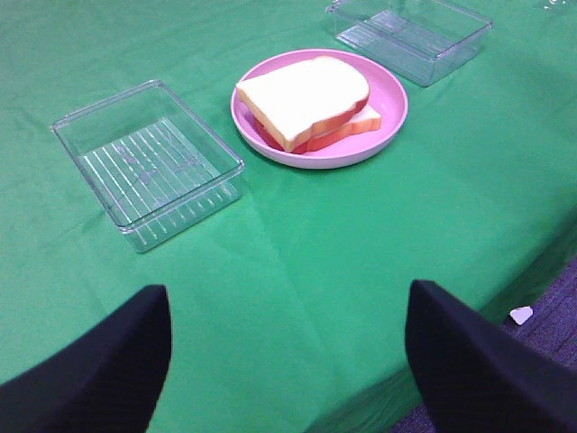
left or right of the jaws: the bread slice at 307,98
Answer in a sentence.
For alignment with the bread slice at 307,98, the direction of travel is right.
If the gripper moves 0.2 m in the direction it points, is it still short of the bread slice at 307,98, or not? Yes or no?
Yes
